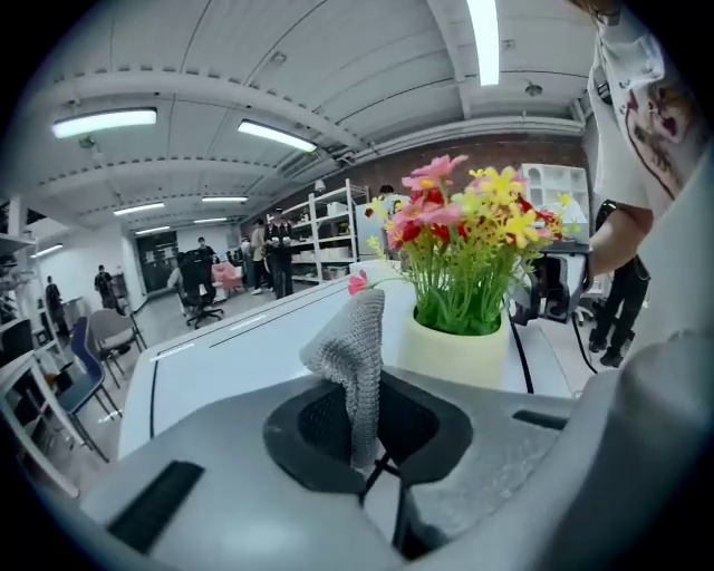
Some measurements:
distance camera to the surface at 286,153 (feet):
9
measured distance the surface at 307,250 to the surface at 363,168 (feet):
7
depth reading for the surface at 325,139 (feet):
9
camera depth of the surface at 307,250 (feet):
13
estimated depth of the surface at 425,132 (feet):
7
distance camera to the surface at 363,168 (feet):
10
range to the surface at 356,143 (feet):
9
